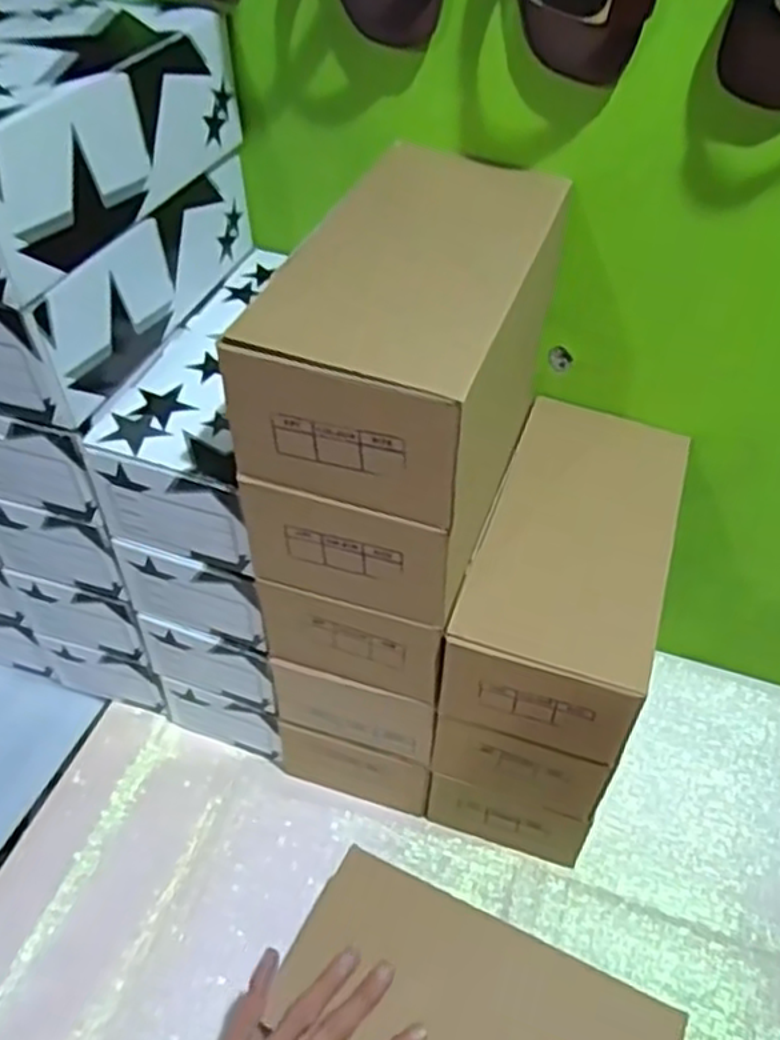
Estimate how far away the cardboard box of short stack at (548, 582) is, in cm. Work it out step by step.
Opposite edges: (621, 418), (522, 739)
Actual size ≈ 26.8 cm
Apparent size = √((621 − 522)² + (739 − 418)²) = 336 px
Focal length ≈ 830 px
Distance from the camera = focal length × actual size / apparent size = 830 × 26.8 / 336 = 66.2 cm
